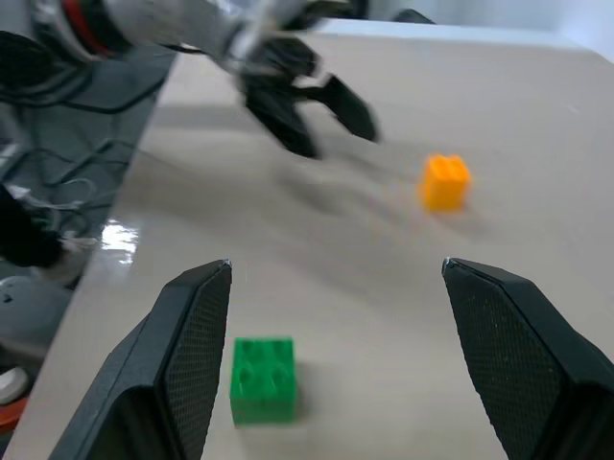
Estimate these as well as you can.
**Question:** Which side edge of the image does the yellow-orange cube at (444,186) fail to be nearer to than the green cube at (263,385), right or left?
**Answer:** left

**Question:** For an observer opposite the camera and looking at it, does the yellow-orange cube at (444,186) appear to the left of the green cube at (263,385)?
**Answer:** yes

